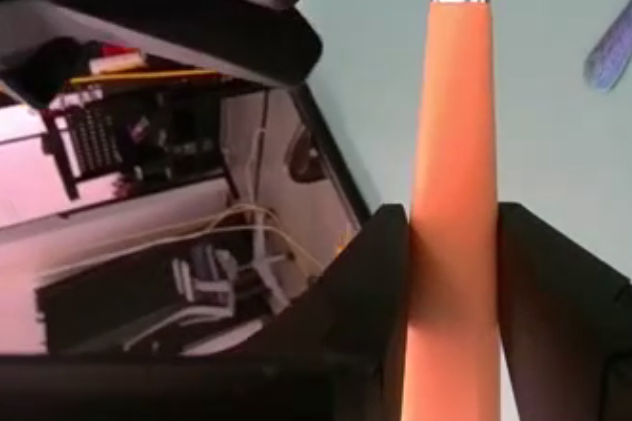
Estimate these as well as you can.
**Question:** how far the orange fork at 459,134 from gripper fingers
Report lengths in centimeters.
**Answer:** 2.2 cm.

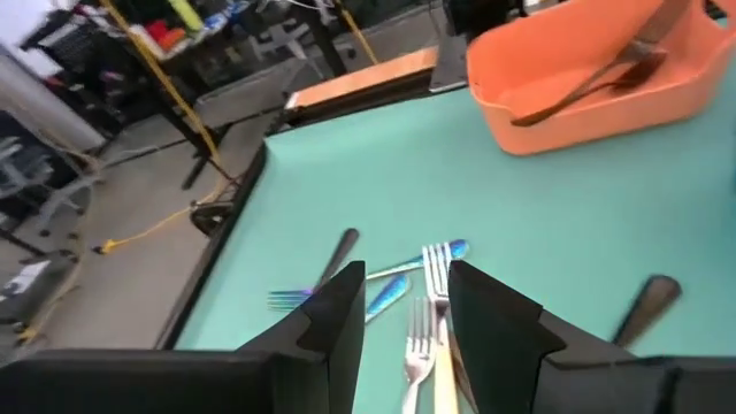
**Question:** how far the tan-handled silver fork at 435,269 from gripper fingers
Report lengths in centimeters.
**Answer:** 23.4 cm.

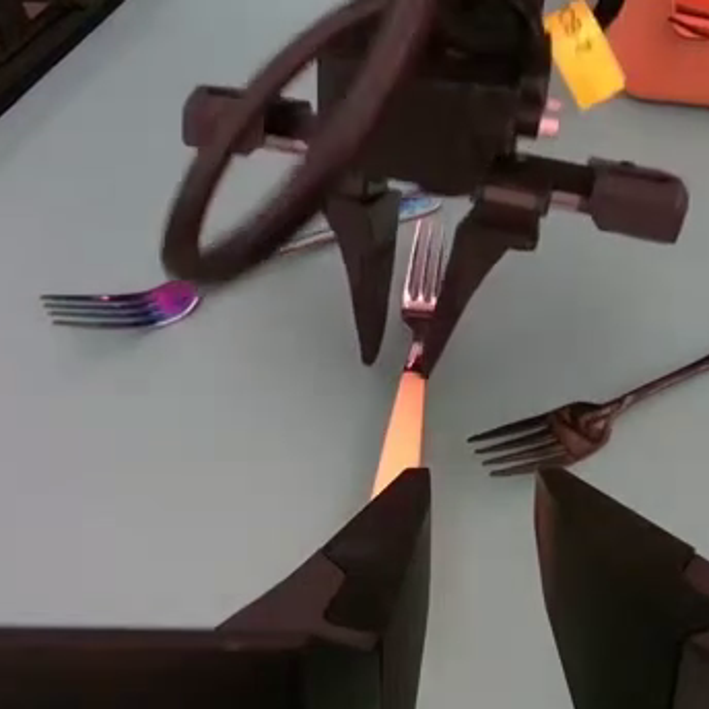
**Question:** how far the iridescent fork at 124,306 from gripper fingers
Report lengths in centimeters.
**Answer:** 25.2 cm.

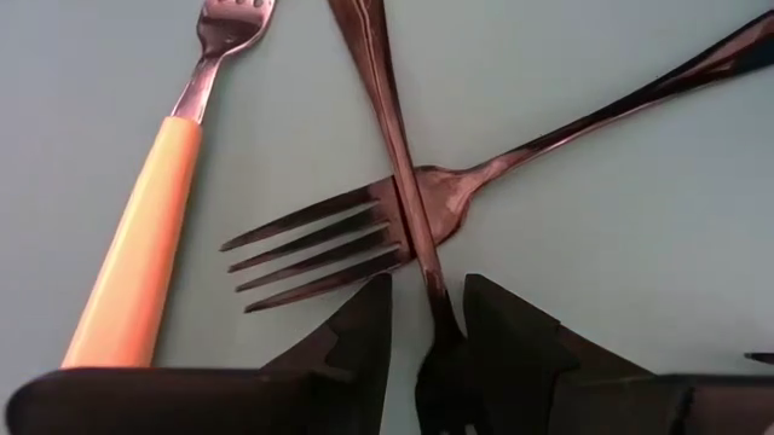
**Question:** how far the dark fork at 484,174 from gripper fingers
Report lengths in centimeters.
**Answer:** 3.8 cm.

